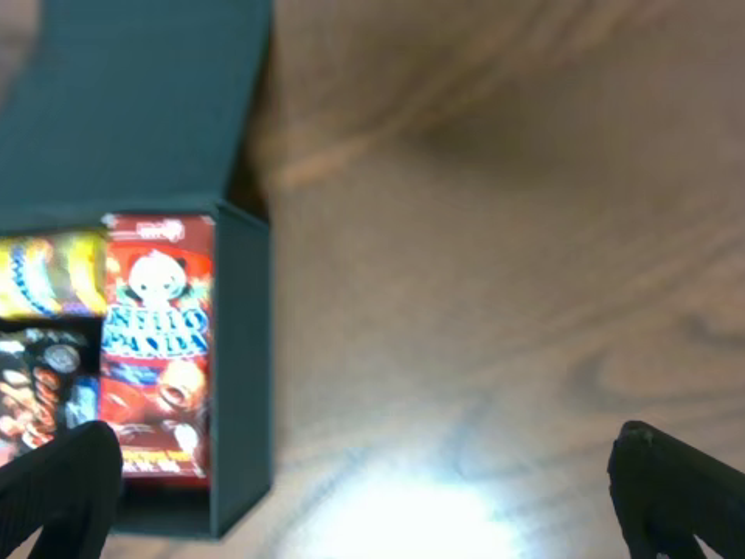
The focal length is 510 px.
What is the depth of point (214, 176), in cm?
28.4
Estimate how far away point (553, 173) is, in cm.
32.8
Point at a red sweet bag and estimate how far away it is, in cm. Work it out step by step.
Location: (159, 250)
Edges: (153, 477), (159, 216)
Apparent span = sqrt((159 - 153)^2 + (477 - 216)^2) = 261 px
Actual span ≈ 14.4 cm
Distance from the camera = focal length * actual span / apparent span = 510 * 14.4 / 261 = 28.1 cm
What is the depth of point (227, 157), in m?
0.291
